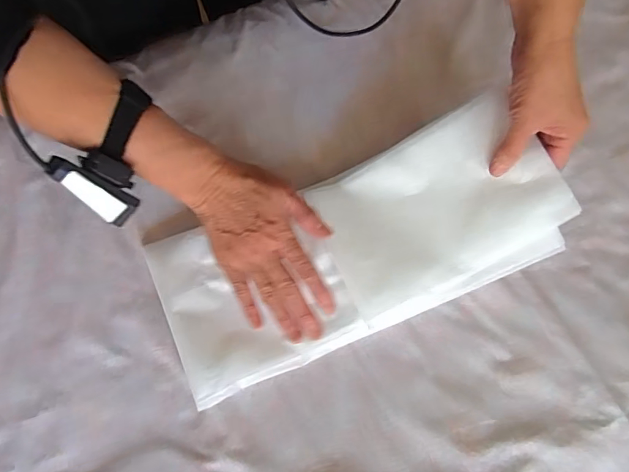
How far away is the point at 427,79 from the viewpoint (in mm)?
531

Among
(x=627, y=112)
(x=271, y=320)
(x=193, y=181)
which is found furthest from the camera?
(x=627, y=112)

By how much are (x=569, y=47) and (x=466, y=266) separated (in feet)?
0.66

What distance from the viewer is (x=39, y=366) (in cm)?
44.5

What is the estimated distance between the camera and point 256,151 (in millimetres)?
507

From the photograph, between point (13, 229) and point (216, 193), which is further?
point (13, 229)

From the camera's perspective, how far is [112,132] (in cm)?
37.1

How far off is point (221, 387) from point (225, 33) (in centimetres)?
39.5

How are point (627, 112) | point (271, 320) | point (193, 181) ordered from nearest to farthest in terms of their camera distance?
point (193, 181)
point (271, 320)
point (627, 112)

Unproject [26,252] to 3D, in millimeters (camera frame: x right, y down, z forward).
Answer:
(-289, 16, 469)

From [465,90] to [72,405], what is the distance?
20.40 inches

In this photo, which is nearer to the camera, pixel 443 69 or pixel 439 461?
pixel 439 461

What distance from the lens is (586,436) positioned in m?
0.43

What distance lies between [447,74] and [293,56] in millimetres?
177

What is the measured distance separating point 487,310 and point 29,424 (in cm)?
44.8

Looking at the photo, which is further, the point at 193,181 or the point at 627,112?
the point at 627,112

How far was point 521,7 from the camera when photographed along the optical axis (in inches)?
14.56

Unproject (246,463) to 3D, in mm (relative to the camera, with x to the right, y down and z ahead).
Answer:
(-61, 203, 417)

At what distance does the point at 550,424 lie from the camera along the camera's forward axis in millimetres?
432

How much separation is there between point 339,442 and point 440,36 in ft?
1.49

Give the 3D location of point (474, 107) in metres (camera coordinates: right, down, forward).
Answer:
(0.150, -0.120, 0.438)

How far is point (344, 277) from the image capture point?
45.2 cm

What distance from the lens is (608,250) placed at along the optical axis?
480 mm
